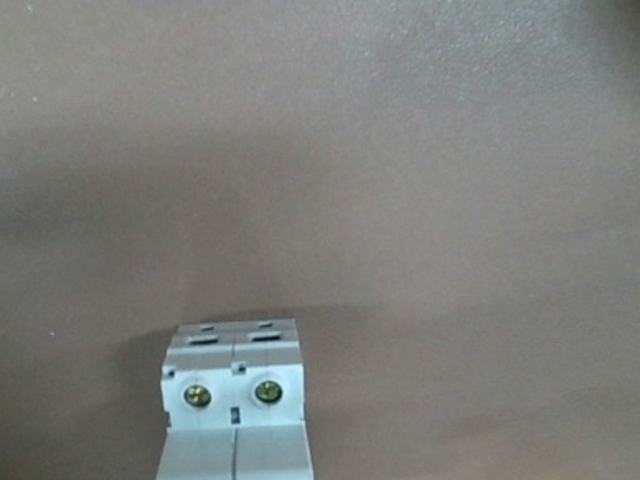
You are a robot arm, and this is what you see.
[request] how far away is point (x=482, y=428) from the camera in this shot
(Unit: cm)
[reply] 20.8 cm or so.
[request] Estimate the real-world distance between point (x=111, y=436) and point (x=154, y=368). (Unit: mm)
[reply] 28 mm or so.
